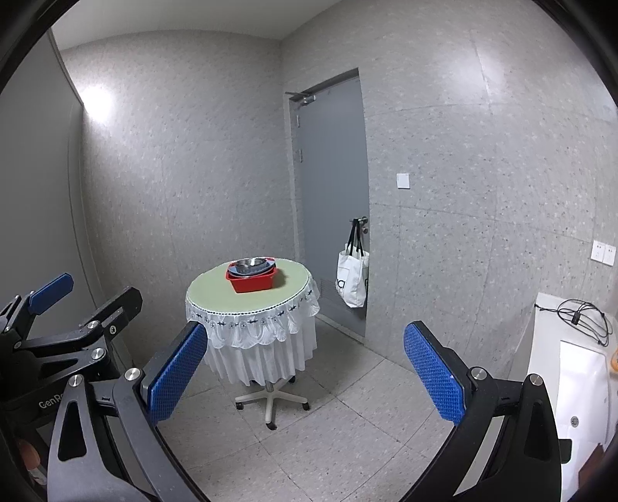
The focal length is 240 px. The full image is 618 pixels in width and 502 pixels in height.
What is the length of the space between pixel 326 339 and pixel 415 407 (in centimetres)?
94.2

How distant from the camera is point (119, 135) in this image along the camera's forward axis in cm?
111.3

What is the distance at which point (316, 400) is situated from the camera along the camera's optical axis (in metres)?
1.264

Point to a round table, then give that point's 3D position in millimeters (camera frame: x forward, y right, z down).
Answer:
(216, 294), at (929, -362, 163)

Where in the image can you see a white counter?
[572,371]

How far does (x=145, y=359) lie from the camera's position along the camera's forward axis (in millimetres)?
1514

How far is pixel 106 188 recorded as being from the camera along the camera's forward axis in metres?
1.155

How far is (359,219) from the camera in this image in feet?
5.087

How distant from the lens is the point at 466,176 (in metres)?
0.886

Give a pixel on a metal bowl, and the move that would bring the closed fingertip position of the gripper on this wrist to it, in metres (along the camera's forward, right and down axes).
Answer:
[248,263], offset (0.838, -0.233, 0.002)

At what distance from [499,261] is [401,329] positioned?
0.780 meters

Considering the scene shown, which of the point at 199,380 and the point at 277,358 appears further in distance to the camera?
the point at 199,380

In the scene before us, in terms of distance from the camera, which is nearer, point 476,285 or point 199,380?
point 476,285

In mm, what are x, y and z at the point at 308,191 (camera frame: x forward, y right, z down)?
(1950, 28, -529)

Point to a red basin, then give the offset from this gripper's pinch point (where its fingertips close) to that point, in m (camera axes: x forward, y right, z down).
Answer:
(252, 282), offset (0.779, -0.204, 0.072)

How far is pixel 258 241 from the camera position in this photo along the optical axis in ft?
6.516

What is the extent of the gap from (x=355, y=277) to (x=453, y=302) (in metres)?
0.650

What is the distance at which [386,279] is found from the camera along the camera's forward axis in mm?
1437

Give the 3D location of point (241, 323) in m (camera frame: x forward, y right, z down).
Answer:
(0.787, -0.221, 0.240)

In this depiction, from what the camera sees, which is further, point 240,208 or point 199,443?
point 240,208

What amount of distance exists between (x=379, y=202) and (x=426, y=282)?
0.542 meters
